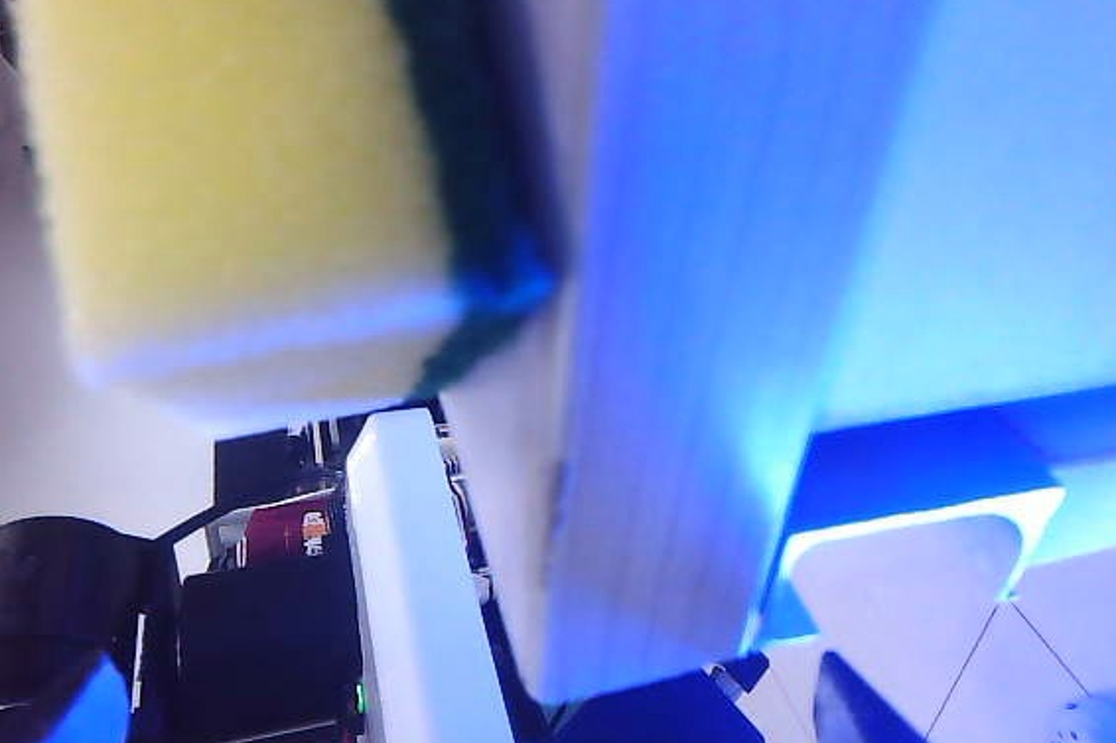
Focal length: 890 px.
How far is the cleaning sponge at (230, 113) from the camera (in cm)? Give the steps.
Real size ≈ 3.3 cm
Edge pixels: (35, 146), (521, 64)
Size in the image = √((521 - 35)² + (146 - 64)²) = 493 px
Depth = focal length × real size / size in the image = 890 × 3.3 / 493 = 6.0 cm
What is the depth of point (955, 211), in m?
0.07
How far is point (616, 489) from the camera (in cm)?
7.9
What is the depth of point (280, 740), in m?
0.30
